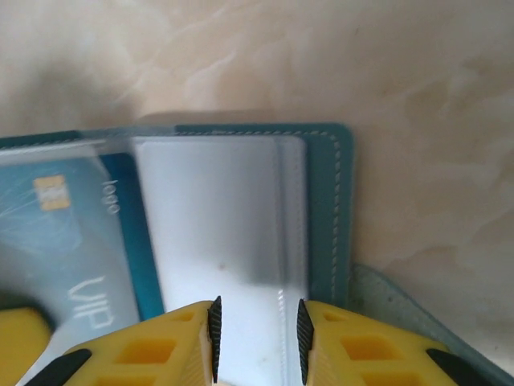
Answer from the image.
Someone behind the camera is looking at the blue chip card seen at [81, 242]. Which way should they turn their head to see the pale pocket leaf seen at [218, 218], left or right?
[1] right
[2] left
[1] right
To crop away whatever lies beyond the blue chip card seen at [81, 242], on the side opposite the pale pocket leaf seen at [218, 218], which edge of the image would you trim, left or right?
[1] right
[2] left
[2] left
